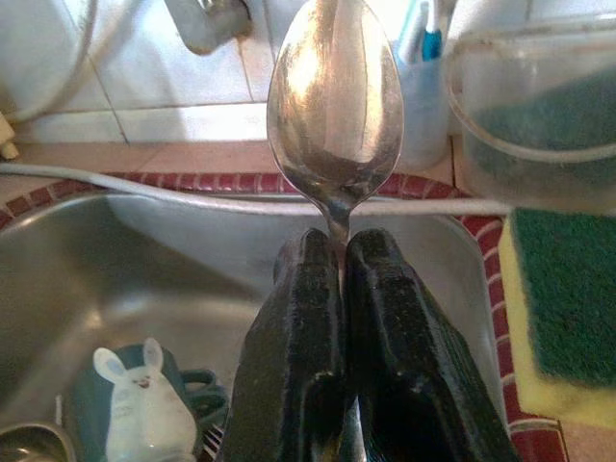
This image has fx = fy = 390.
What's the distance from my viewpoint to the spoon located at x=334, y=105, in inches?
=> 4.5
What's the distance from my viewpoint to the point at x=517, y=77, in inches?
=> 7.7
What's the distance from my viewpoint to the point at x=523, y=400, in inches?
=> 5.7
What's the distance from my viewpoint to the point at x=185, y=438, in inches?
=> 10.4
